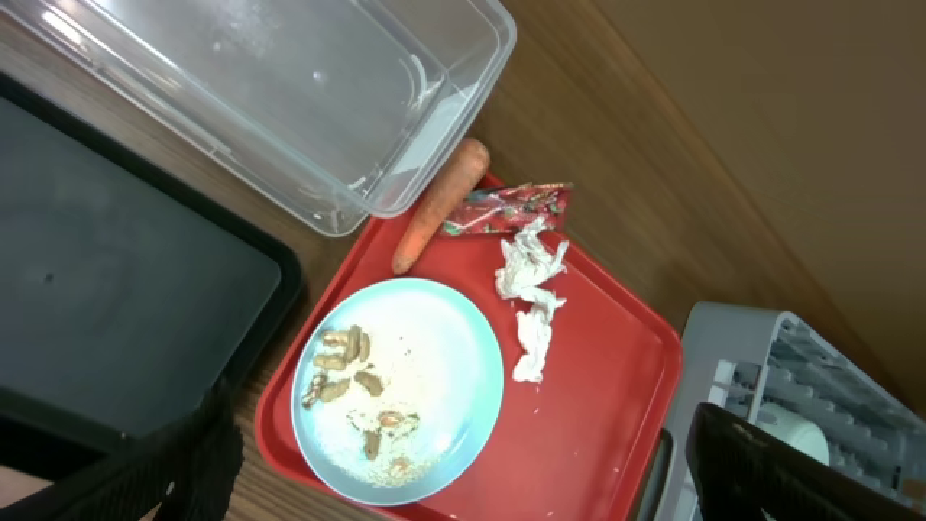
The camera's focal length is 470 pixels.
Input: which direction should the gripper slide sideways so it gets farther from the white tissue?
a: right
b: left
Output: b
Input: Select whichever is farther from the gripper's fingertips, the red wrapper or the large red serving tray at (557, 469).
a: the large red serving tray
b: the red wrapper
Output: a
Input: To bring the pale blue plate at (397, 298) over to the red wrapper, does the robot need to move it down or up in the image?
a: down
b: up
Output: b
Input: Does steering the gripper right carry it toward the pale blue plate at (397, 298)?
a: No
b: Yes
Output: a
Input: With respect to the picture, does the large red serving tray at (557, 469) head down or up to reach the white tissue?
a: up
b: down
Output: a
